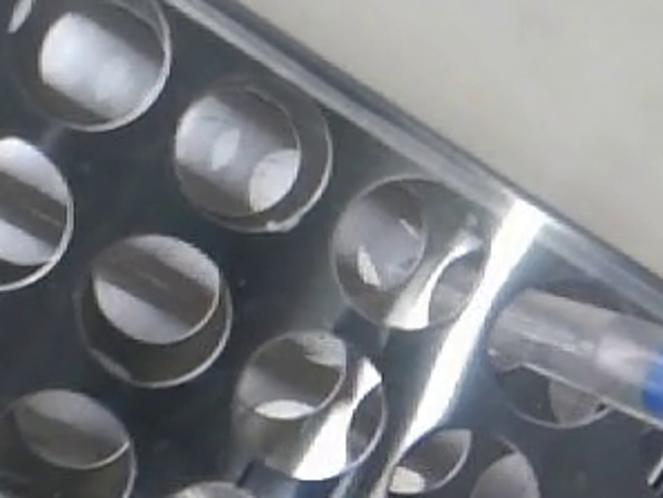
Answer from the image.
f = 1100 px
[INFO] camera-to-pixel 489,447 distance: 16 centimetres
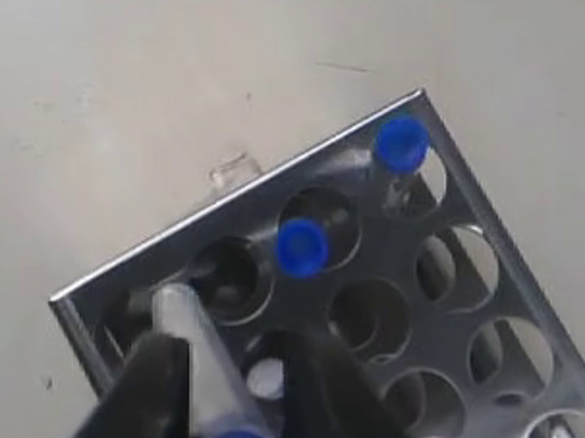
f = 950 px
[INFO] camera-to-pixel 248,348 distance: 24 centimetres
